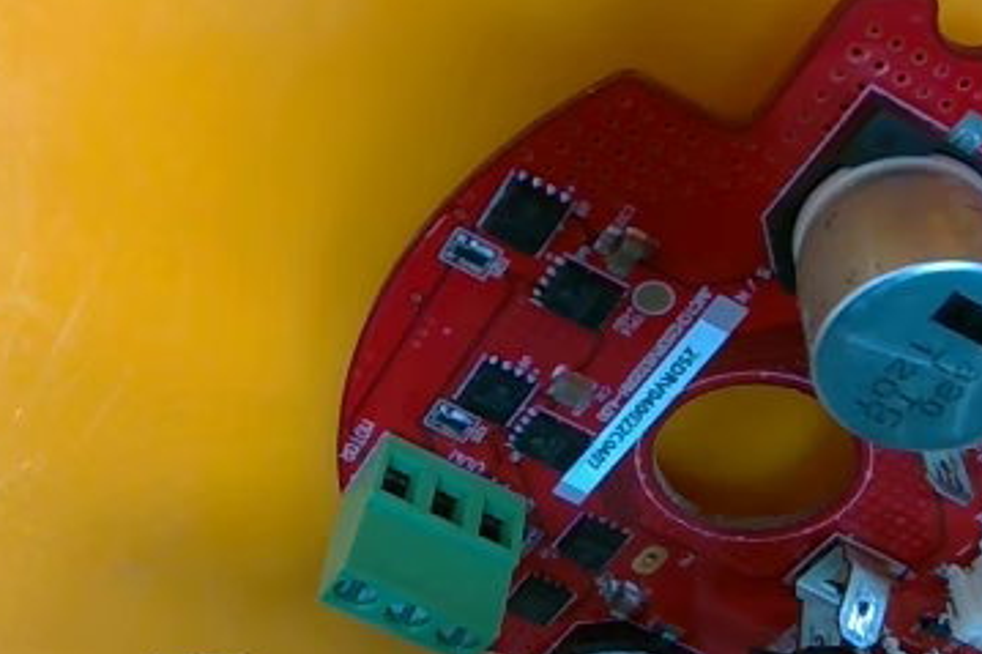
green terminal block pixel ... <428, 537>
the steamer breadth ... Not in the image
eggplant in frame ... No
